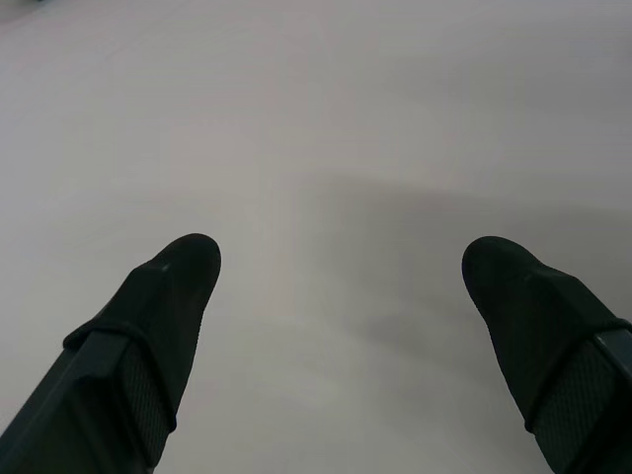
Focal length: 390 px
Depth estimate for pixel <527, 275>, please.
[1] 0.154 m
[2] 0.306 m
[3] 0.077 m
-> [3]
Guess how far pixel <150, 393> is from the lens.
[1] 0.098 m
[2] 0.066 m
-> [2]
Relative to the camera, is pixel <343, 322> farther off than pixel <554, 313>?
[1] No
[2] Yes
-> [2]
What's the depth to pixel <627, 384>?
[1] 0.097 m
[2] 0.302 m
[3] 0.055 m
[4] 0.171 m
-> [3]
